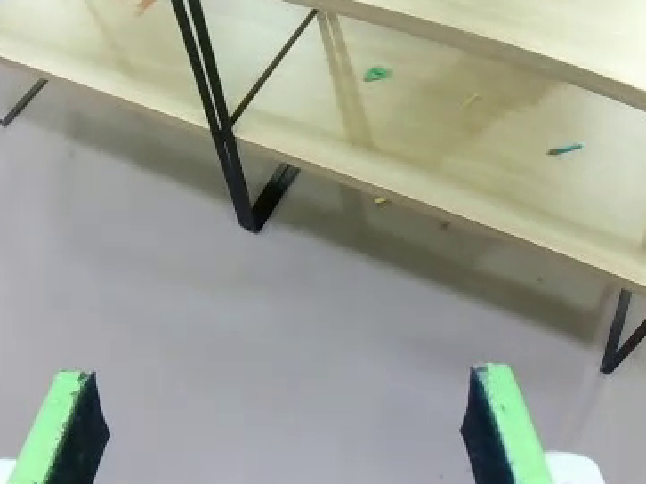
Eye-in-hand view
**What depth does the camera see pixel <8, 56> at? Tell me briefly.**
Approximately 64.5 cm.

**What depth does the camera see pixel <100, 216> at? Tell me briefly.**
Approximately 71.9 cm.

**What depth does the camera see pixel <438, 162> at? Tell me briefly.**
Approximately 52.4 cm.

